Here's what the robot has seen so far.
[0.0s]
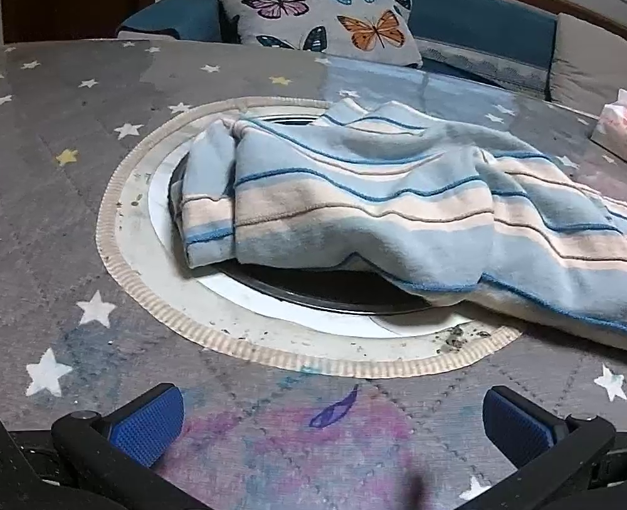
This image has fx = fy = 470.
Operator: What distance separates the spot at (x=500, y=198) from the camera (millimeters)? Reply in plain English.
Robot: I'd say 268 millimeters.
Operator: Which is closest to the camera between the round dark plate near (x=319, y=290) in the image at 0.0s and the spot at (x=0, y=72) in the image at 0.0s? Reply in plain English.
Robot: It's the round dark plate near (x=319, y=290) in the image at 0.0s.
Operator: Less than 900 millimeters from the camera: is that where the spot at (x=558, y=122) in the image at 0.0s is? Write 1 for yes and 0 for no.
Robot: 1
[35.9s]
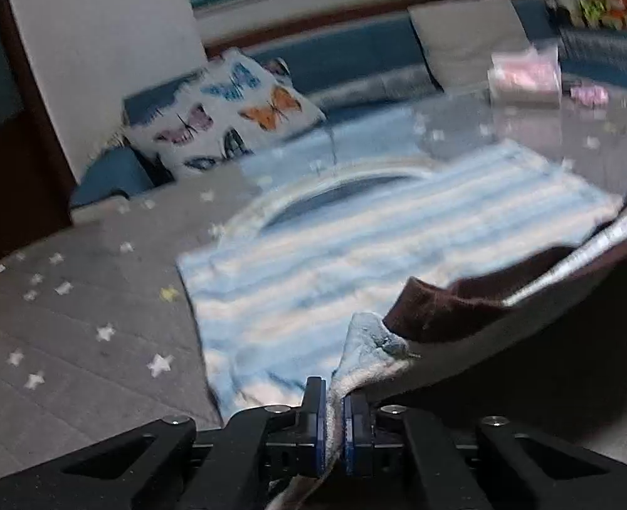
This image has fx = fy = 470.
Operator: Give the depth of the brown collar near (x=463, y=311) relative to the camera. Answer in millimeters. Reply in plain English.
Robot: Roughly 144 millimeters.
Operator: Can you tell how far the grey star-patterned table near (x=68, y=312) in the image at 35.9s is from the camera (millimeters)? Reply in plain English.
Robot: I'd estimate 473 millimeters.
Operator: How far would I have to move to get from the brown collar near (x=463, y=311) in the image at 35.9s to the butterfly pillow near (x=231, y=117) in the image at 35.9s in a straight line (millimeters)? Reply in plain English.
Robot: Roughly 1608 millimeters.
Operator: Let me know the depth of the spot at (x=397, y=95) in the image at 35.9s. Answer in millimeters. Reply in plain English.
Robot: 2044 millimeters from the camera.
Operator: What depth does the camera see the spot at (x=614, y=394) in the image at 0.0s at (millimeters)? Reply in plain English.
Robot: Around 209 millimeters.
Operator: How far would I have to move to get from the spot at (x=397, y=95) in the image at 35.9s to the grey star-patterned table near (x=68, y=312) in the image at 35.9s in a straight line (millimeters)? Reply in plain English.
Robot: Roughly 1882 millimeters.
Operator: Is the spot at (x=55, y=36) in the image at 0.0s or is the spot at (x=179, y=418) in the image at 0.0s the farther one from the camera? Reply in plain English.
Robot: The spot at (x=55, y=36) in the image at 0.0s is further away.
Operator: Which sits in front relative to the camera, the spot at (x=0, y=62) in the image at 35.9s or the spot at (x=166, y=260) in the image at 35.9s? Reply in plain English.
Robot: The nearer one is the spot at (x=166, y=260) in the image at 35.9s.
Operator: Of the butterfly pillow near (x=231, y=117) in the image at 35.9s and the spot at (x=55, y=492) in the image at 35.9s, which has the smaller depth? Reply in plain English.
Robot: It looks like the spot at (x=55, y=492) in the image at 35.9s is nearer.
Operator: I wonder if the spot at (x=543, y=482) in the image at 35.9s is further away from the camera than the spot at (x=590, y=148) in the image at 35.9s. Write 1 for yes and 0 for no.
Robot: 0
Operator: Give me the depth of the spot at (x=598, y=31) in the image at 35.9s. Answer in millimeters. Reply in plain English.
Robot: Somewhere near 1837 millimeters.
